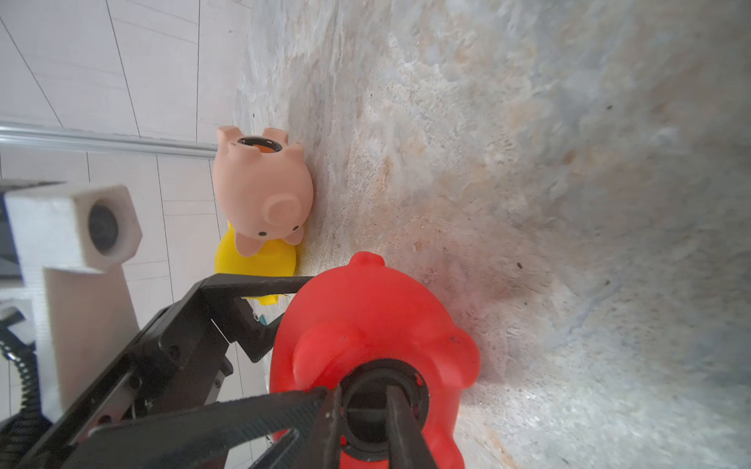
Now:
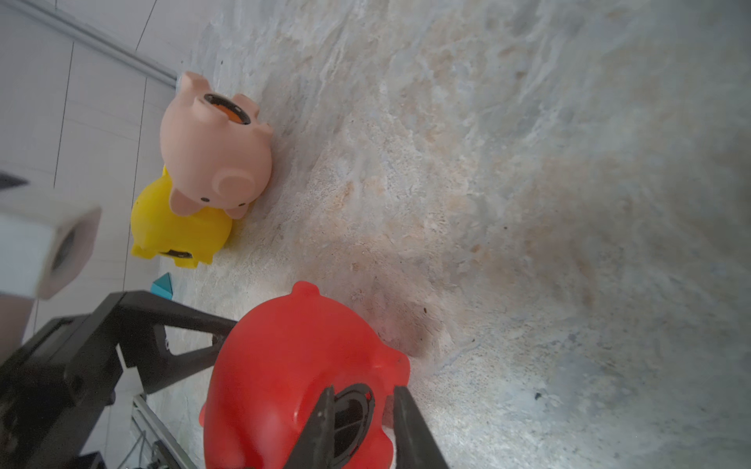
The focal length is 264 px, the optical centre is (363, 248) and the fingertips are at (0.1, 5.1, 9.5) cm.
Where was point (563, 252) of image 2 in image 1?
[735, 90]
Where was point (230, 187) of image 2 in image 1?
[278, 213]
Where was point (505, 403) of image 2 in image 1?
[701, 361]
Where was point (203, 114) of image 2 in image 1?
[237, 154]
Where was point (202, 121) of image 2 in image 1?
[238, 161]
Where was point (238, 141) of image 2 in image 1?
[273, 167]
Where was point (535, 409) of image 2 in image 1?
out of view
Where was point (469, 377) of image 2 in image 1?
[618, 336]
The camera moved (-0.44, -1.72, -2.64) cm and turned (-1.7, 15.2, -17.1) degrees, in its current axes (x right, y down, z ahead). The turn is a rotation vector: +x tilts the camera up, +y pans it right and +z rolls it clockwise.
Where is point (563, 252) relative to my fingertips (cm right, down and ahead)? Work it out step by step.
In image 1: (735, 90)
Lens distortion: small, but non-square pixels can throw off triangulation
Estimated depth: about 13.1 cm
Right of the camera = (x - centre x) * depth / focal length = (563 - 363) * 13.1 / 264 = 9.9 cm
Down from the camera = (y - centre y) * depth / focal length = (252 - 248) * 13.1 / 264 = 0.2 cm
Offset = (right, down, depth) - fingertips = (9.9, 0.2, 13.1) - (0.1, 5.1, 9.5) = (9.8, -4.9, 3.6) cm
Between the fingers? no
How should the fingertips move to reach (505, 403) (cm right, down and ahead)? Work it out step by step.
In image 1: (701, 361)
Lens distortion: small
Without the rotation = (701, 361) rotated by (1.7, -15.2, 17.1) degrees = (526, 392)
Parallax in x = 526 - 505 = 21 px
Pixels from centre = 526 - 363 = 163 px
Depth = (focal length * move right - pixels from centre * move ahead) / parallax = (264 * (-0.44) - 163 * (-2.64)) / 21 = (-116.16 - (-430.32)) / 21 = 314.16 / 21 = 15.0 cm
Right of the camera: about 8.1 cm
Down from the camera: about 8.2 cm
Offset = (right, down, depth) - fingertips = (8.1, 8.2, 15.0) - (0.1, 5.1, 9.5) = (8.0, 3.1, 5.5) cm
Between the fingers? no
